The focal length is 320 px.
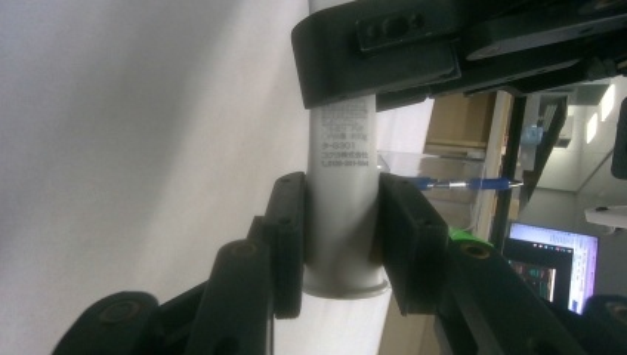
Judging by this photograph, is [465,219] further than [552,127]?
No

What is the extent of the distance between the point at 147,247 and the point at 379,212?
9.7 centimetres

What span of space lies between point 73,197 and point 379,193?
97 mm

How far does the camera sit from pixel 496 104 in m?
1.577

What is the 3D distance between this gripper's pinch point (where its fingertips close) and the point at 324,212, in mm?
34

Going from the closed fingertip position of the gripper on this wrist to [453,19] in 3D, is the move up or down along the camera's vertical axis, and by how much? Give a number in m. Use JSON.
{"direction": "up", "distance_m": 0.044}

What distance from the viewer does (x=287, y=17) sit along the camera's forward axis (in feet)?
0.599

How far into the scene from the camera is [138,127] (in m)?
0.119

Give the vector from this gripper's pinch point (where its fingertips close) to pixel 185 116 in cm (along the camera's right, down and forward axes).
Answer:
(-6.2, -3.2, 2.3)

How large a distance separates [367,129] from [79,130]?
0.300 ft

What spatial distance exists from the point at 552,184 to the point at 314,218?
422.5 cm

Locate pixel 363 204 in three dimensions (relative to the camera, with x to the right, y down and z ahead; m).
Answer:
(0.012, 0.007, 0.078)

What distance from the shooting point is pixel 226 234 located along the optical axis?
16.5cm

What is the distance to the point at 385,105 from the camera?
11.6cm

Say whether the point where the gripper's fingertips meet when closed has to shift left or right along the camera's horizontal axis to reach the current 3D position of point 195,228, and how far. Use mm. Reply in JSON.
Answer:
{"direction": "left", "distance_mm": 62}

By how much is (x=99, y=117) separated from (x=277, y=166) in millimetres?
101

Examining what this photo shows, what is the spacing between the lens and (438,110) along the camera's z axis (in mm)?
1769

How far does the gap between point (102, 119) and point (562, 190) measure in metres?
4.294

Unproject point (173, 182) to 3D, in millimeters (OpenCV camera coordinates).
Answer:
(-58, 2, 135)

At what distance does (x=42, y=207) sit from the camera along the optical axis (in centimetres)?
9.7

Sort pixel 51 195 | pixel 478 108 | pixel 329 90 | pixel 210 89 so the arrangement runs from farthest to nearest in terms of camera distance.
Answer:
pixel 478 108 → pixel 210 89 → pixel 51 195 → pixel 329 90

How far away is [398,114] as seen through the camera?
37.9 cm

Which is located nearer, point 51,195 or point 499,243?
point 51,195

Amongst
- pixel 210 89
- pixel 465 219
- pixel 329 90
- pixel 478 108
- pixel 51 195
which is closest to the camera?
pixel 329 90

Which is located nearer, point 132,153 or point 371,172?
point 371,172

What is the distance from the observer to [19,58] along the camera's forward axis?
0.088 m

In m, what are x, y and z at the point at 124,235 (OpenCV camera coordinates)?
(-0.070, 0.022, 0.120)
